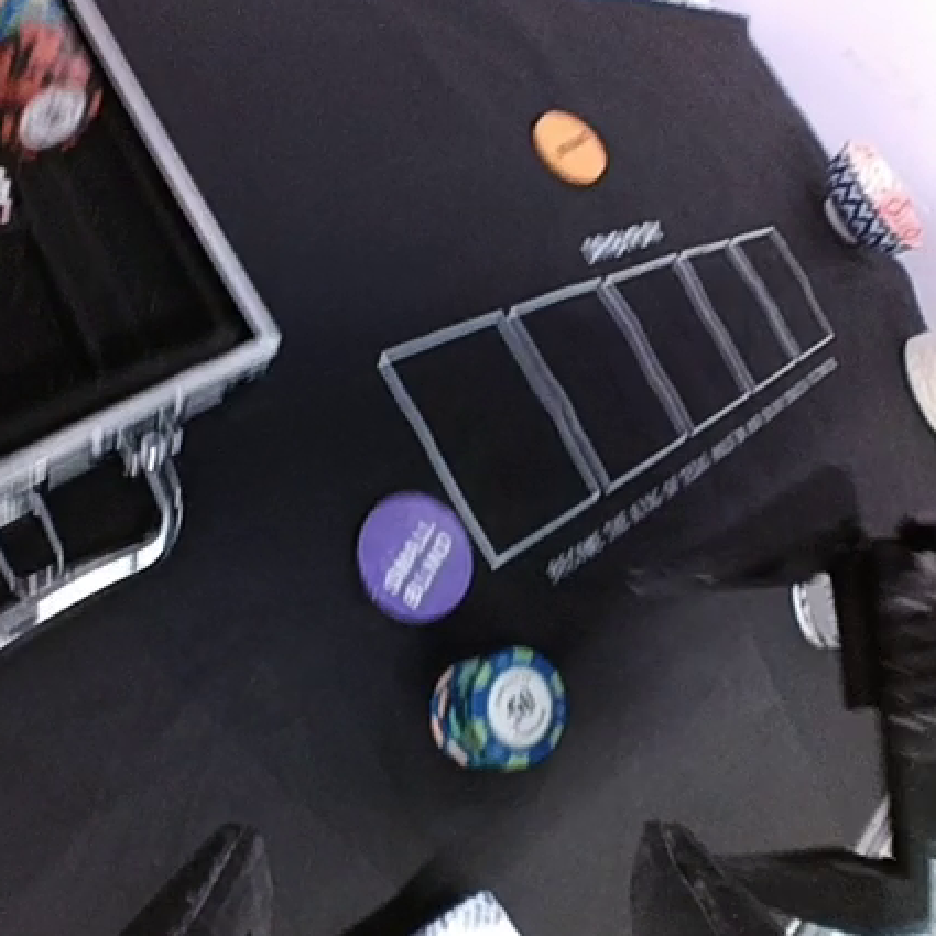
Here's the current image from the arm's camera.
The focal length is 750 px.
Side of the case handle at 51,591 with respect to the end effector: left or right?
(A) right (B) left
(B) left
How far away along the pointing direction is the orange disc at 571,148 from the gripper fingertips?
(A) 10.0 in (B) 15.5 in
(B) 15.5 in
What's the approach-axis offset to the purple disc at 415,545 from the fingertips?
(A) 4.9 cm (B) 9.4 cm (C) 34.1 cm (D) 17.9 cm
(D) 17.9 cm
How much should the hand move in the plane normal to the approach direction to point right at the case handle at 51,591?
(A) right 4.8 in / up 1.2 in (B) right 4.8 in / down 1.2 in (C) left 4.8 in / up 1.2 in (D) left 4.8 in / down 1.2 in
(D) left 4.8 in / down 1.2 in
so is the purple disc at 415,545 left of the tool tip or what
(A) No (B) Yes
(B) Yes
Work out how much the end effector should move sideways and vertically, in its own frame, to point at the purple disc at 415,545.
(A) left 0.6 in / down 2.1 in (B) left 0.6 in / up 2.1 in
(A) left 0.6 in / down 2.1 in
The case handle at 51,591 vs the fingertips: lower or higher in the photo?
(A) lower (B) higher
(B) higher
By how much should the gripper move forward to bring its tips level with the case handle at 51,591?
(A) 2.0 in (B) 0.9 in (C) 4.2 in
(C) 4.2 in
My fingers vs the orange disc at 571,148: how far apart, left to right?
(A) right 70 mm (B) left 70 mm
(A) right 70 mm
